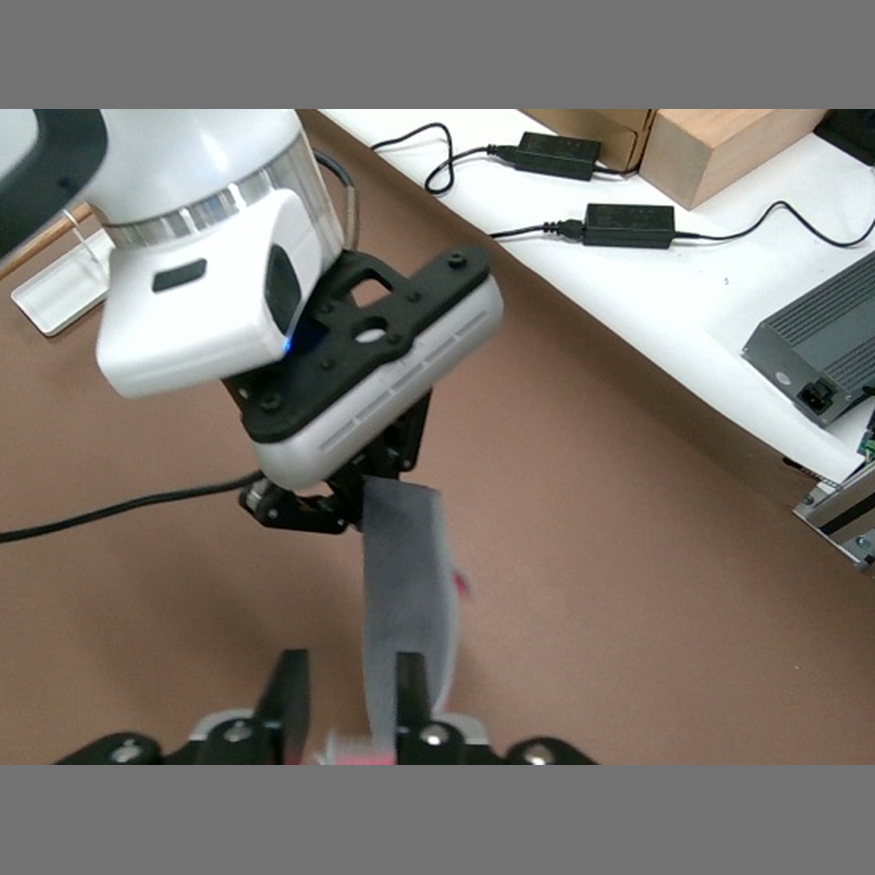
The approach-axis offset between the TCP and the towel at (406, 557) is 128 mm.
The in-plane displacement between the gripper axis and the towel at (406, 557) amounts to 17 mm to the right and 1 mm up.
